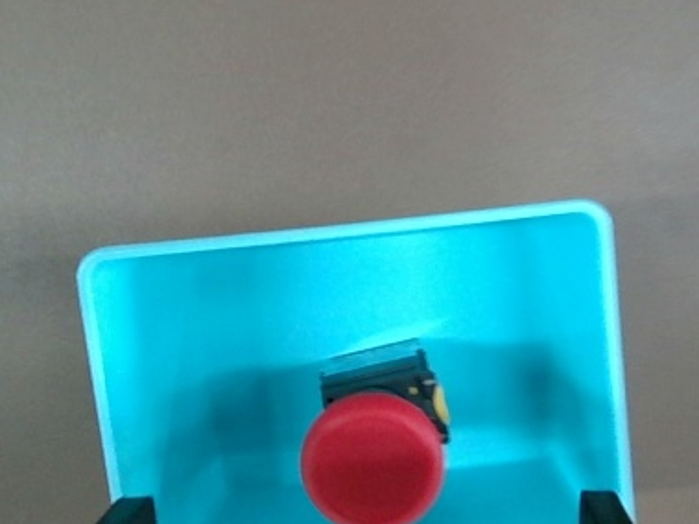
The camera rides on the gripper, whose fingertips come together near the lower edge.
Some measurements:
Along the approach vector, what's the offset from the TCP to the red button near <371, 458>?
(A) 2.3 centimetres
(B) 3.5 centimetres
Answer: A
